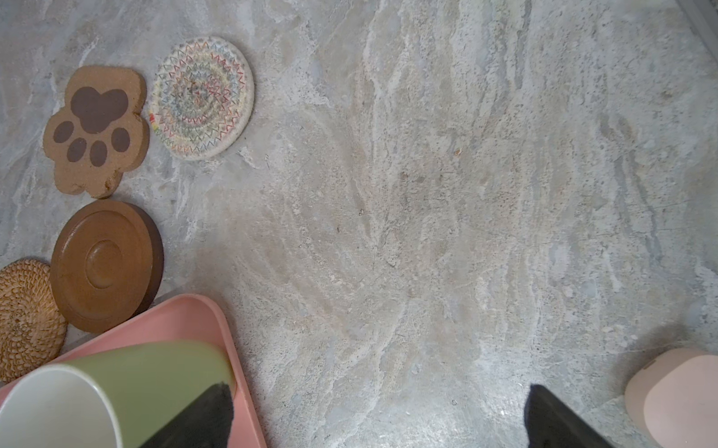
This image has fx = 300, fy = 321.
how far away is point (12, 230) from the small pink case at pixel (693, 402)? Looks like 57 cm.
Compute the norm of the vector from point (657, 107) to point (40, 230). Somewhere around 54 cm.
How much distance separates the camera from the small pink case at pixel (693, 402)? Roughly 16 cm from the viewpoint.
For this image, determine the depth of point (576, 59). Roughly 22 cm.
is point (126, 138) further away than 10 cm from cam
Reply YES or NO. YES
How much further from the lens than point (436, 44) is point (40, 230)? 8 cm farther.
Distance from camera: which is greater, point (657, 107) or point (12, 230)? Point (12, 230) sits farther back.
